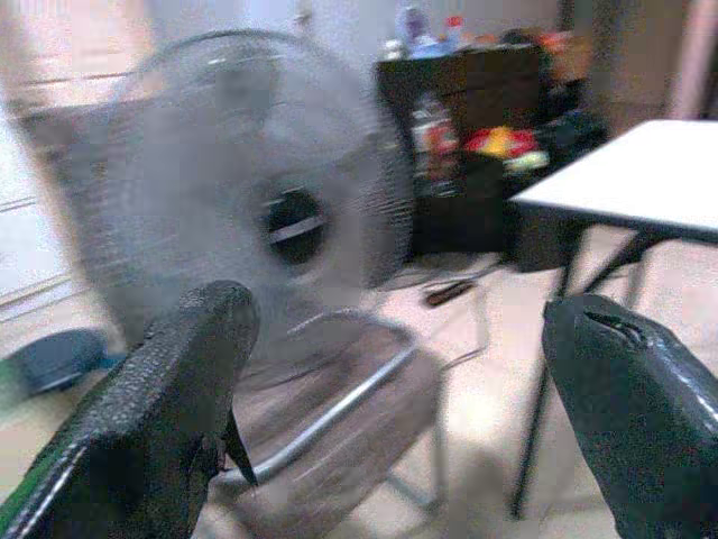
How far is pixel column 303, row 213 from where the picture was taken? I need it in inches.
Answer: 21.0 in.
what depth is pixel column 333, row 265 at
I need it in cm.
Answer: 58.2 cm.
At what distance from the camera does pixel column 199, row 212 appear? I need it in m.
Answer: 0.495 m.
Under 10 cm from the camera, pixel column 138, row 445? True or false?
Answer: True.
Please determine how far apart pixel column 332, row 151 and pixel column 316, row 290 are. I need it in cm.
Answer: 17.4 cm.
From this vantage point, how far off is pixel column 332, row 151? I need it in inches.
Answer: 21.7 in.
